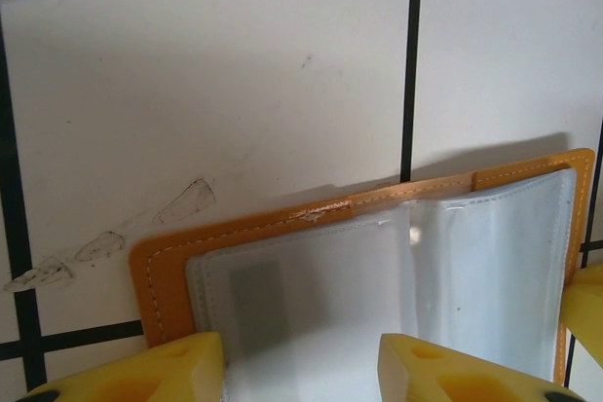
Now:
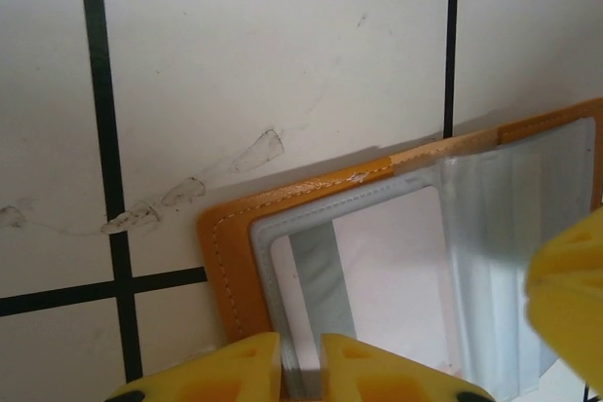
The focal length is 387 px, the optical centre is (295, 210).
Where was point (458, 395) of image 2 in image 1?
on the gripper
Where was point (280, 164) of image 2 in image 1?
[210, 214]
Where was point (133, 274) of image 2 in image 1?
[43, 333]
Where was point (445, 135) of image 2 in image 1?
[402, 179]
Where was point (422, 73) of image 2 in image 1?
[376, 115]
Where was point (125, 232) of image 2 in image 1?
[32, 289]
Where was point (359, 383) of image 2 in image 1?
on the gripper
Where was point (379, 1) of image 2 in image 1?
[327, 40]
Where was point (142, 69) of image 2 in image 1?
[51, 119]
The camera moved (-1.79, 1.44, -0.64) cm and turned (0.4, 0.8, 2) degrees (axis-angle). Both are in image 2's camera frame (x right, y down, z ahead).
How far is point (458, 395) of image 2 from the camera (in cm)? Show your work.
In image 1: it moves with the camera, so can't triangulate
Depth ~ 6.3 cm
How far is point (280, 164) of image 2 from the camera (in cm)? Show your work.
In image 1: (210, 214)
Lens distortion: small
With the camera's turn undone = (210, 214) rotated by (-0.4, -0.8, -2) degrees = (205, 220)
Disparity in x = 205 - 280 = -75 px
Pixels from centre = 205 - 295 = -90 px
Depth = (focal length * move right - pixels from centre * move ahead) / disparity = (387 * (-1.79) - (-90) * (-0.64)) / (-75) = (-692.73 - 57.6) / (-75) = -750.33 / (-75) = 10.0 cm
